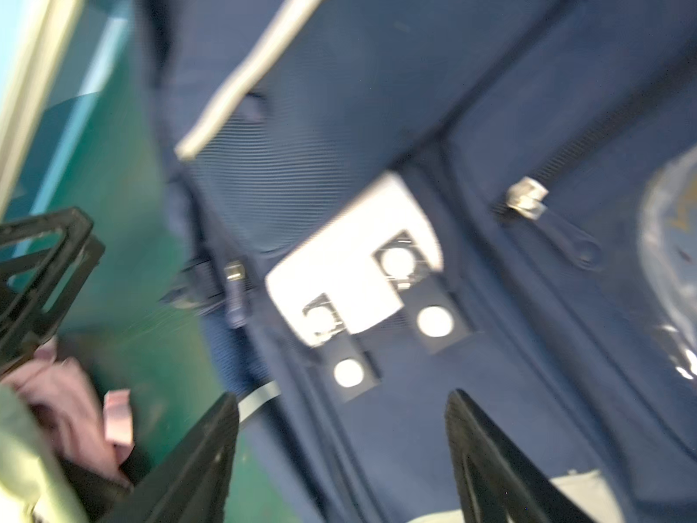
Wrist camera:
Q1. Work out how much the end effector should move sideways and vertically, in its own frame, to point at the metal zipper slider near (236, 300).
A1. 75 millimetres left, 39 millimetres down

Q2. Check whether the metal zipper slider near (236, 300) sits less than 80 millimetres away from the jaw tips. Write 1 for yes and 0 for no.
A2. 0

